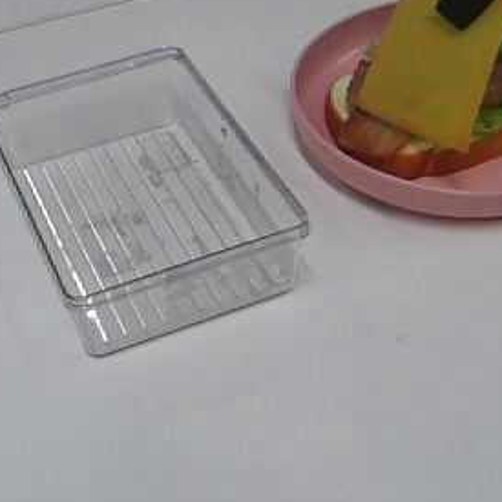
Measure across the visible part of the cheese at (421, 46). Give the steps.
True size ~ 6.2 cm
Opposite edges: (384, 32), (488, 72)
Size in the image = sqrt((488 - 384)**2 + (72 - 32)**2) = 111 px
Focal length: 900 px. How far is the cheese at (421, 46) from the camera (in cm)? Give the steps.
Depth = focal length * true size / size in the image = 900 * 6.2 / 111 = 50.3 cm
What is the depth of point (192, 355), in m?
0.470
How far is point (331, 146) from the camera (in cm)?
53.7
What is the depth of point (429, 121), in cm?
52.7
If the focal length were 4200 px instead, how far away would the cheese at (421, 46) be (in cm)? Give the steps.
Depth = focal length * true size / size in the image = 4200 * 6.2 / 111 = 234.6 cm
